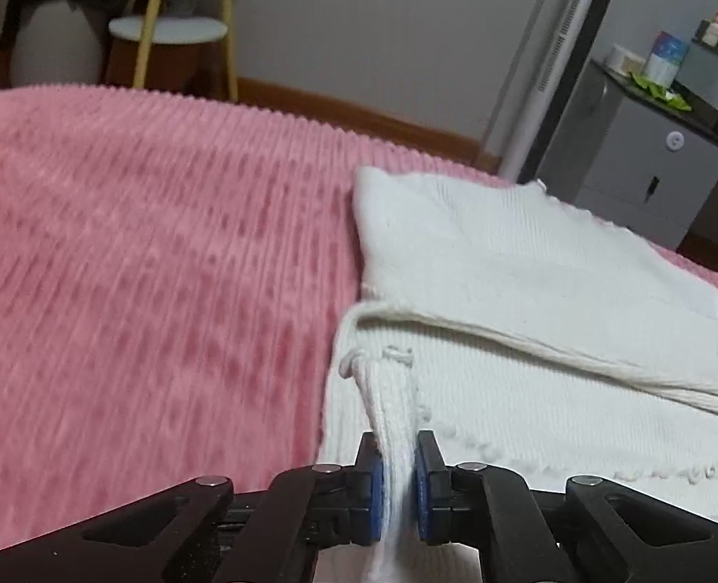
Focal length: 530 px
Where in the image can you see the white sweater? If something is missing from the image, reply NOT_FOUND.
x=539, y=345
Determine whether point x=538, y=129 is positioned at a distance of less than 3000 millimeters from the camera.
yep
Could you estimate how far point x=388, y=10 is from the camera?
1533 millimeters
